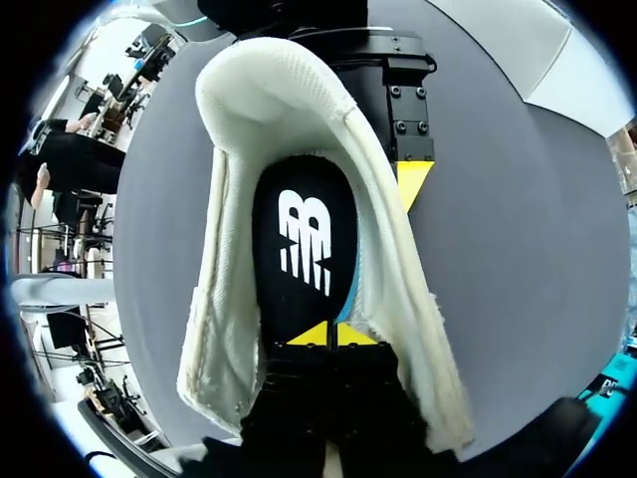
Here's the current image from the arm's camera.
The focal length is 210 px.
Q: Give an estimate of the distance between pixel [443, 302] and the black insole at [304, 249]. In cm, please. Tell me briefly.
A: Just about 10.2 centimetres.
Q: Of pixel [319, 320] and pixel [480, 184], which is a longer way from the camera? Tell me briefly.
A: My answer is pixel [480, 184].
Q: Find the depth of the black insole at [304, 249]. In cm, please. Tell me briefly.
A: It's 10.3 centimetres away.
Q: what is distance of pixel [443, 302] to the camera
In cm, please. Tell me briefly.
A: Its depth is about 12.9 centimetres.
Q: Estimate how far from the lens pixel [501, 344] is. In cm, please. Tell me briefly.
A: Roughly 11.4 centimetres.
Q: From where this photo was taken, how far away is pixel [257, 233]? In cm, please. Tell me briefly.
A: Roughly 10.2 centimetres.
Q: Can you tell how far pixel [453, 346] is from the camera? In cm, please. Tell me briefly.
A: About 12.4 centimetres.
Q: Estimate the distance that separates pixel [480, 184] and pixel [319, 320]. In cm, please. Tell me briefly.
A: Around 14.9 centimetres.
